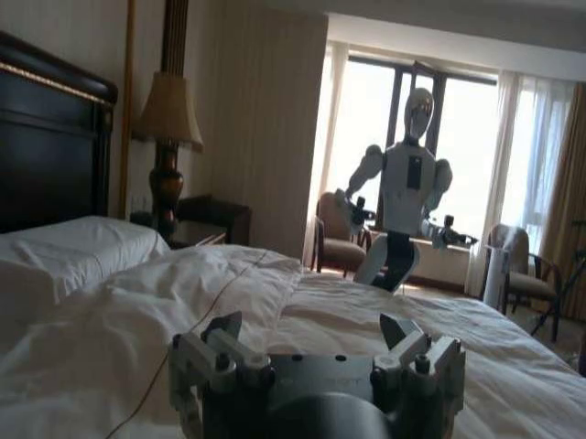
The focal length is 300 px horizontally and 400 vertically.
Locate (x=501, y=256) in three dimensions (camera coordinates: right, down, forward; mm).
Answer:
(2101, 263, 3064)

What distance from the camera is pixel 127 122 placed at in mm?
1802

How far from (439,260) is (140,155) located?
13.047 ft

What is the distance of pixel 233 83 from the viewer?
3.290 m

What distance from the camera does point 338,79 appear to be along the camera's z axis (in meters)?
4.220

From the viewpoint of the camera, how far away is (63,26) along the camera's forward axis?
131.4cm

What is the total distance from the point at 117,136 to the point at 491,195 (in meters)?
4.536

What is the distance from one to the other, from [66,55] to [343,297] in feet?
4.904

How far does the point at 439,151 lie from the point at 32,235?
14.896 ft

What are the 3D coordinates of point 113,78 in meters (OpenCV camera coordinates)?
(-1.038, -0.612, 1.665)

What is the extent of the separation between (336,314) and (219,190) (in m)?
2.528

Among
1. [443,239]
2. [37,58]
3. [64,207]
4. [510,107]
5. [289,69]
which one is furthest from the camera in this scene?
[510,107]

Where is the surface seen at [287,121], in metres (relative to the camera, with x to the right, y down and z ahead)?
(-0.123, -0.857, 3.349)

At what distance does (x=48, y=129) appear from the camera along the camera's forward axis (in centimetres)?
125.6

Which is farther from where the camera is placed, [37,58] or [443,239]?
[443,239]

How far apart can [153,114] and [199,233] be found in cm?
61.6

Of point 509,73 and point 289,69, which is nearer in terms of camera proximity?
point 289,69

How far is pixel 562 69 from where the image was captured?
11.295ft

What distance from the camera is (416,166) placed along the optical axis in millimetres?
1663

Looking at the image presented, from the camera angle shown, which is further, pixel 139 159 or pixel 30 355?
pixel 139 159

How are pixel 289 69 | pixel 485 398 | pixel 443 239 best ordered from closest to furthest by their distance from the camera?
pixel 485 398
pixel 443 239
pixel 289 69

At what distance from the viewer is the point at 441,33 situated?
3.138 meters

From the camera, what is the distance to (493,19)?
3014 millimetres
